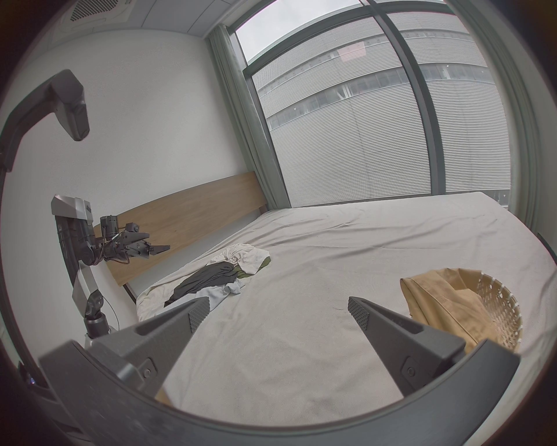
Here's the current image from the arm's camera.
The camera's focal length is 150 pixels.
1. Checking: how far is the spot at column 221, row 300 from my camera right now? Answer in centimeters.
52.0 centimeters
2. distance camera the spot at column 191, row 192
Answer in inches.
41.4 inches
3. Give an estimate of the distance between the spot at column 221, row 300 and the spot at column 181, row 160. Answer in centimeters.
112.6 centimeters
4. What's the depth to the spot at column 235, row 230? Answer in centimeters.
135.6 centimeters
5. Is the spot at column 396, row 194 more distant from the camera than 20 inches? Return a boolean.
True
